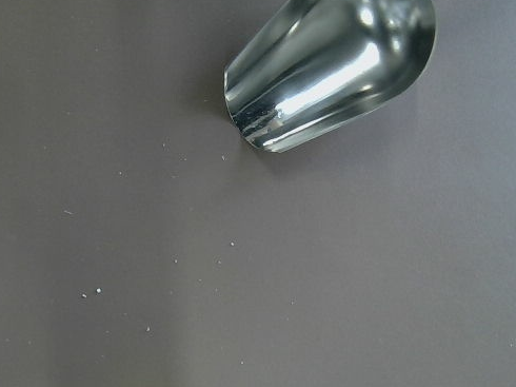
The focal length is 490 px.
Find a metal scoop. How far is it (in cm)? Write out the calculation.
Location: (334, 63)
Opposite edges: (226, 102), (432, 2)
Size in the image = √((432 − 226)² + (102 − 2)²) = 229 px
Actual size ≈ 15.0 cm
Depth = focal length × actual size / size in the image = 490 × 15.0 / 229 = 32.1 cm
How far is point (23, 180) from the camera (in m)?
0.35
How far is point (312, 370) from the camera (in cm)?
36.2
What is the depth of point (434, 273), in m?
0.36
